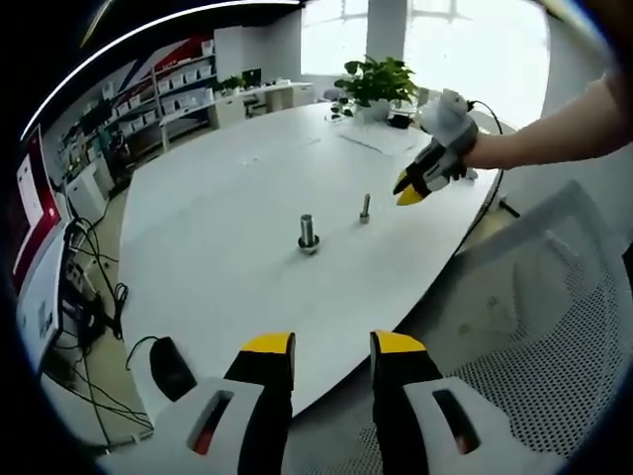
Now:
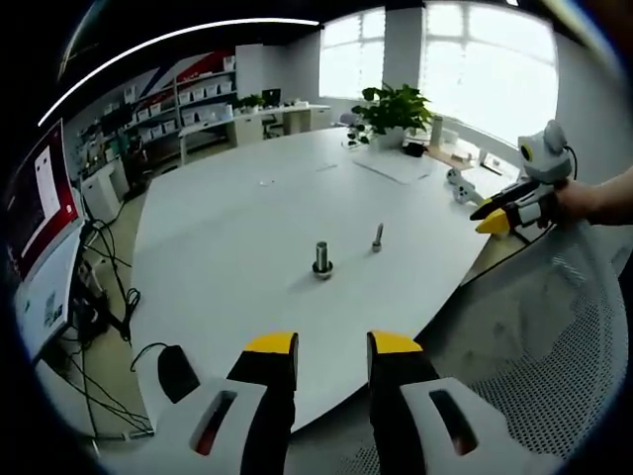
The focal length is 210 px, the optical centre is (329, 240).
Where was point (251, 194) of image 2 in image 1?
[233, 174]
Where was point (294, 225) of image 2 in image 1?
[278, 201]
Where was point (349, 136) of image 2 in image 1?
[332, 109]
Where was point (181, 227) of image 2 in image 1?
[164, 214]
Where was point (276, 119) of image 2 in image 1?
[258, 99]
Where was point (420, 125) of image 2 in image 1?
[406, 97]
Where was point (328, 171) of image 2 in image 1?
[312, 146]
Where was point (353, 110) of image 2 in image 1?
[336, 84]
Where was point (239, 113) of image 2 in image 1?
[220, 96]
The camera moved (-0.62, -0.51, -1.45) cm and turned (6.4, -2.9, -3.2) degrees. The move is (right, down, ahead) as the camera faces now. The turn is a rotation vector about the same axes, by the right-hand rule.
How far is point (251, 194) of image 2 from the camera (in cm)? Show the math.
In image 1: (233, 174)
Lens distortion: too large to triangulate
Estimated depth ≈ 58.9 cm
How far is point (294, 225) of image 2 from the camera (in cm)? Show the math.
In image 1: (278, 201)
Lens distortion: small
With the camera's turn undone = (278, 201) rotated by (-6.4, 2.9, 3.2) degrees = (291, 223)
Disparity in x = 291 - 294 = -3 px, too small to triangulate
Estimated depth ≈ 47.4 cm
